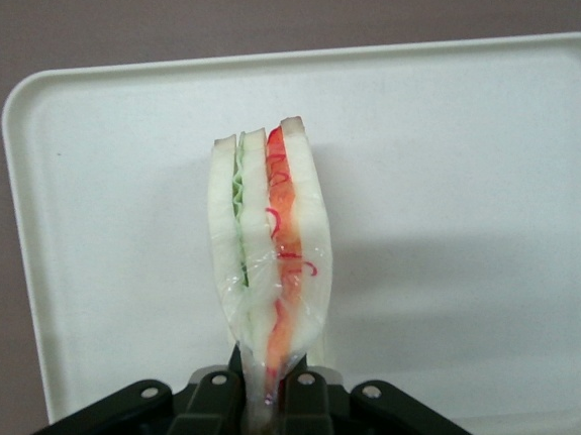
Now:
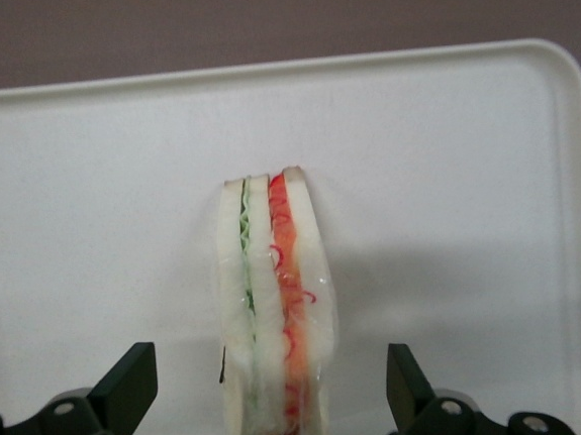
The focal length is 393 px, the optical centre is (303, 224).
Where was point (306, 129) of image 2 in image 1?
[358, 113]
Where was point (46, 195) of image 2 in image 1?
[116, 167]
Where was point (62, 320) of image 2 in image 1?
[126, 282]
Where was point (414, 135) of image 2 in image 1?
[459, 122]
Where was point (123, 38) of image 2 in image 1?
[190, 22]
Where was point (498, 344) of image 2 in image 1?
[526, 321]
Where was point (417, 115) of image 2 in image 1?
[463, 103]
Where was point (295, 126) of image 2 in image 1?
[347, 110]
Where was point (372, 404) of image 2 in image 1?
[406, 370]
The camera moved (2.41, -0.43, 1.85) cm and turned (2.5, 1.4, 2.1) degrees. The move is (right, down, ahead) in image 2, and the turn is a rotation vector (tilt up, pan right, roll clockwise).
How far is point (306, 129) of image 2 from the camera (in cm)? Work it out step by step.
In image 1: (358, 113)
Lens distortion: small
Without the rotation = (358, 113) rotated by (-2.5, -1.4, -2.1) degrees = (344, 130)
Parallax in x = 344 − 306 = 38 px
Pixels from centre = 344 − 303 = 41 px
Depth = (focal length × move right − pixels from centre × move ahead) ÷ parallax = (393 × 2.41 − 41 × 1.85) ÷ 38 = (947.13 − 75.85) ÷ 38 = 871.28 ÷ 38 = 22.9 cm
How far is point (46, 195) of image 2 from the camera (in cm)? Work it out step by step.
In image 1: (116, 167)
Lens distortion: small
Without the rotation = (116, 167) rotated by (-2.5, -1.4, -2.1) degrees = (103, 191)
Parallax in x = 103 − 46 = 57 px
Pixels from centre = 103 − 303 = -200 px
Depth = (focal length × move right − pixels from centre × move ahead) ÷ parallax = (393 × 2.41 − (-200) × 1.85) ÷ 57 = (947.13 − (-370)) ÷ 57 = 1317.13 ÷ 57 = 23.1 cm
